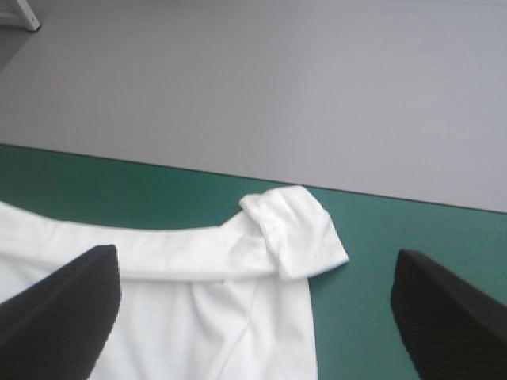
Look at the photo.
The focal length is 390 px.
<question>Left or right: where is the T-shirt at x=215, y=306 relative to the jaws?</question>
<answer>Left.</answer>
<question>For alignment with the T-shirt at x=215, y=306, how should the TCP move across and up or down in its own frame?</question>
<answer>Left 3.4 centimetres, down 16.0 centimetres.</answer>
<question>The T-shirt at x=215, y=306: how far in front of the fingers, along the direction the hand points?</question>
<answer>17.8 centimetres.</answer>
